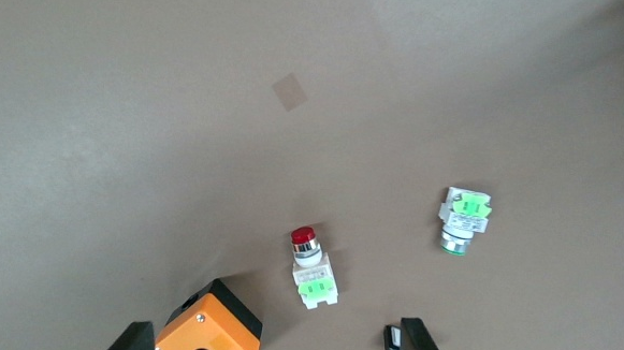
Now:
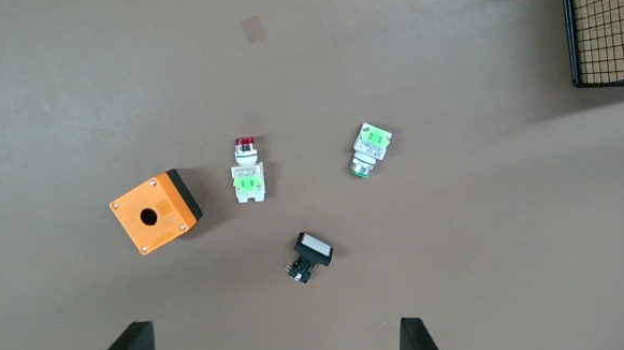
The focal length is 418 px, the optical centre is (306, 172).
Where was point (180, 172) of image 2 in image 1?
[228, 283]
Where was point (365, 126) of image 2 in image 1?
[455, 192]
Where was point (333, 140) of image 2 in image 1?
[413, 212]
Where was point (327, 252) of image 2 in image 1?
hidden
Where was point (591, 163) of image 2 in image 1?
out of view
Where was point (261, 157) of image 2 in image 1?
[325, 248]
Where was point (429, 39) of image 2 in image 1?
[521, 66]
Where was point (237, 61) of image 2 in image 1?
[276, 136]
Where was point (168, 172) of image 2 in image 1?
[213, 288]
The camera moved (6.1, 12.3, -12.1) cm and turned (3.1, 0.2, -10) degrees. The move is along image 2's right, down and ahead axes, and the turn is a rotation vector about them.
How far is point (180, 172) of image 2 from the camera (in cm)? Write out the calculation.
Same point in image 1: (228, 283)
Lens distortion: small
Without the rotation = (228, 283) rotated by (-3.1, -0.2, 10) degrees = (205, 292)
Parallax in y = 292 - 172 = 120 px
Pixels from centre = 292 - 172 = 120 px
Depth = (focal length * move down - pixels from centre * move ahead) / parallax = (418 * 12.3 - 120 * (-12.1)) / 120 = (5141.4 - (-1452)) / 120 = 6593.4 / 120 = 54.9 cm
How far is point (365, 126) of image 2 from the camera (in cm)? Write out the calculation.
Same point in image 1: (455, 192)
Lens distortion: small
Without the rotation = (455, 192) rotated by (-3.1, -0.2, 10) degrees = (446, 240)
Parallax in y = 240 - 126 = 114 px
Pixels from centre = 240 - 172 = 68 px
Depth = (focal length * move down - pixels from centre * move ahead) / parallax = (418 * 12.3 - 68 * (-12.1)) / 114 = (5141.4 - (-822.8)) / 114 = 5964.2 / 114 = 52.3 cm
